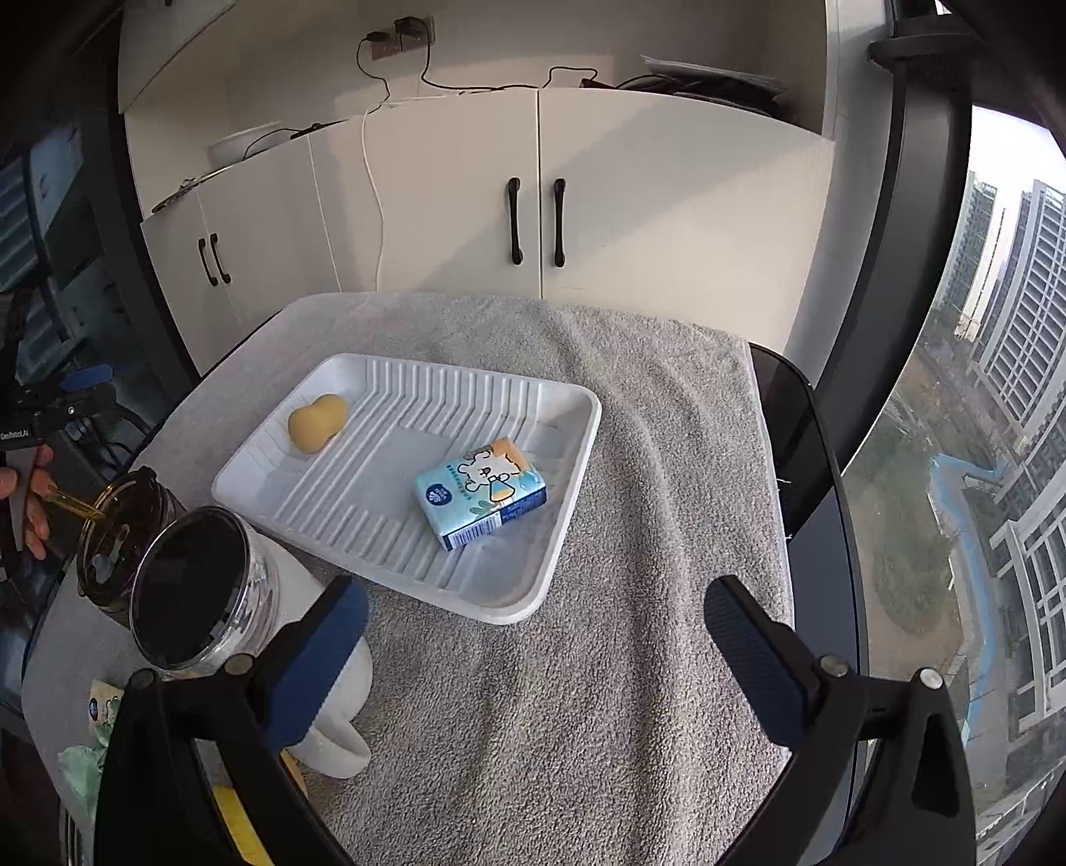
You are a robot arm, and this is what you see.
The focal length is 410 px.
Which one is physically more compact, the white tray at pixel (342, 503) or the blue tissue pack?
the blue tissue pack

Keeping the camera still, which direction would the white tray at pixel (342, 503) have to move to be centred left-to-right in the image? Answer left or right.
right

